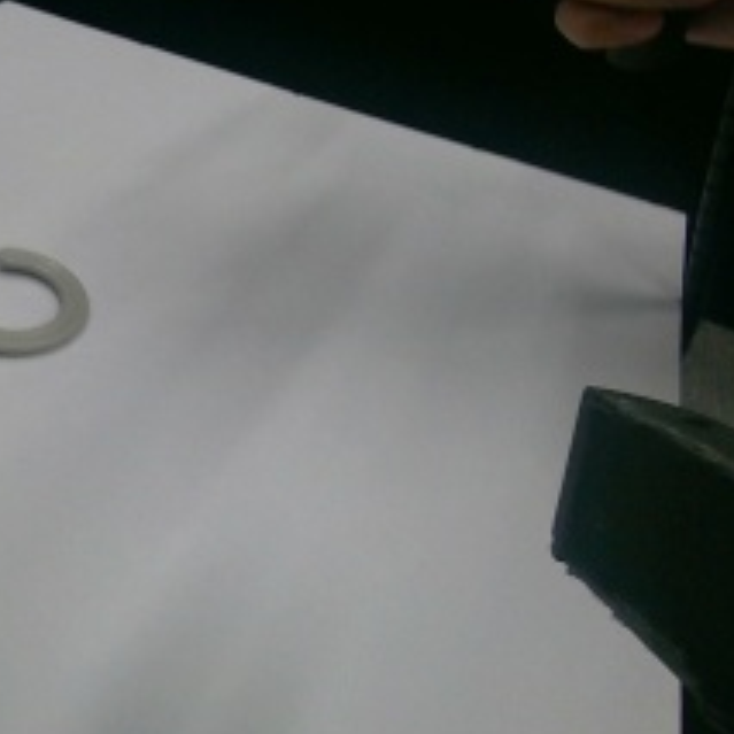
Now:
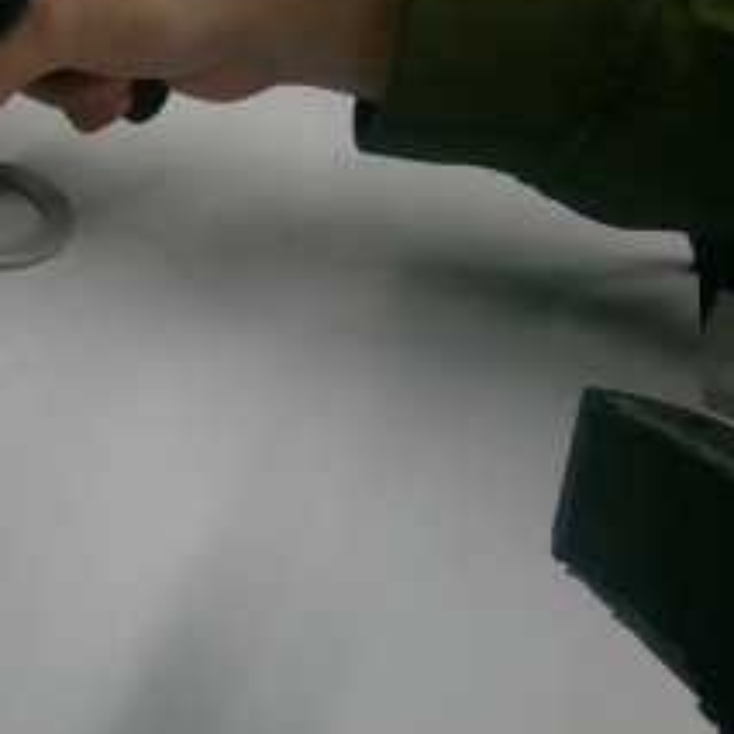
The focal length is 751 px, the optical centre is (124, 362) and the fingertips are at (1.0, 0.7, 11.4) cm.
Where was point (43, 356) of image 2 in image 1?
[60, 440]
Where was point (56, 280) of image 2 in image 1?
[75, 365]
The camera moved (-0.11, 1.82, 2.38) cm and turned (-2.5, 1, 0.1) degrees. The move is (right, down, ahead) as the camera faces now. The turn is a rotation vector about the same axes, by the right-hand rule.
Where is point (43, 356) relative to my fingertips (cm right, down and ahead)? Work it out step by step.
Match in image 1: (60, 440)
Lens distortion: small
Without the rotation = (60, 440) rotated by (2.5, -1, -0.1) degrees = (47, 407)
Disparity in y = 407 - 356 = 51 px
Pixels from centre = 407 - 362 = 45 px
Depth = (focal length · move down - pixels from centre · move ahead) / disparity = (751 · 1.82 - 45 · 2.38) / 51 = (1366.82 - 107.1) / 51 = 1259.72 / 51 = 24.7 cm
Right of the camera = (x - centre x) · depth / focal length = (43 - 124) · 24.7 / 751 = -2.7 cm
Down from the camera = (y - centre y) · depth / focal length = (356 - 362) · 24.7 / 751 = -0.2 cm
From the fingertips = (right, down, depth) - fingertips = (-2.7, -0.2, 24.7) - (1.0, 0.7, 11.4) = (-3.7, -0.9, 13.3) cm
Would closing now pinch that exact spot? no
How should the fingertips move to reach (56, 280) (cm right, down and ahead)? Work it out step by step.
Match in image 1: (75, 365)
Lens distortion: small
Without the rotation = (75, 365) rotated by (2.5, -1, -0.1) degrees = (62, 332)
Disparity in y = 332 - 280 = 52 px
Pixels from centre = 332 - 362 = -30 px
Depth = (focal length · move down - pixels from centre · move ahead) / disparity = (751 · 1.82 - (-30) · 2.38) / 52 = (1366.82 - (-71.4)) / 52 = 1438.22 / 52 = 27.7 cm
Right of the camera = (x - centre x) · depth / focal length = (56 - 124) · 27.7 / 751 = -2.5 cm
Down from the camera = (y - centre y) · depth / focal length = (280 - 362) · 27.7 / 751 = -3.0 cm
From the fingertips = (right, down, depth) - fingertips = (-2.5, -3.0, 27.7) - (1.0, 0.7, 11.4) = (-3.5, -3.7, 16.3) cm
Would closing now pinch that exact spot? no
